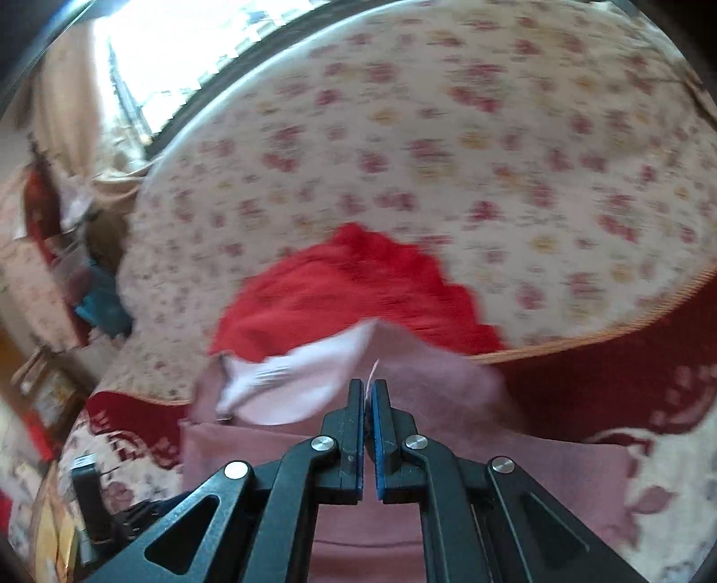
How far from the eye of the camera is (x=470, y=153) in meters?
0.25

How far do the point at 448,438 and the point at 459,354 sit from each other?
9.8 cm

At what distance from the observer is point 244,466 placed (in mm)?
64

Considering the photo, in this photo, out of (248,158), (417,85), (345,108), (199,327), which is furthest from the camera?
(199,327)

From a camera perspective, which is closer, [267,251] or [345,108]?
[345,108]

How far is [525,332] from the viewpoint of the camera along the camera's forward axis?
9.82 inches

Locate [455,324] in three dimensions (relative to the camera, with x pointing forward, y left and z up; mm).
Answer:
(250, -89, -5)

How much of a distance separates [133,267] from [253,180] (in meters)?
0.55

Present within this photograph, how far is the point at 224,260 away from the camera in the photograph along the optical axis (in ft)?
1.32

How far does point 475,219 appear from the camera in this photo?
27.7 cm

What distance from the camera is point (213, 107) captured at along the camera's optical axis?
33.1cm

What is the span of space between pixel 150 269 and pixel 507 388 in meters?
0.75

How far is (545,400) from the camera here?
195 millimetres

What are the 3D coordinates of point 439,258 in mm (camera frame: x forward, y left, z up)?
(289, -87, 65)

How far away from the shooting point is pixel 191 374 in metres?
0.52

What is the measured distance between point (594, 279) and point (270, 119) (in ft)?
1.46

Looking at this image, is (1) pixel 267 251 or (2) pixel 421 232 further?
(1) pixel 267 251
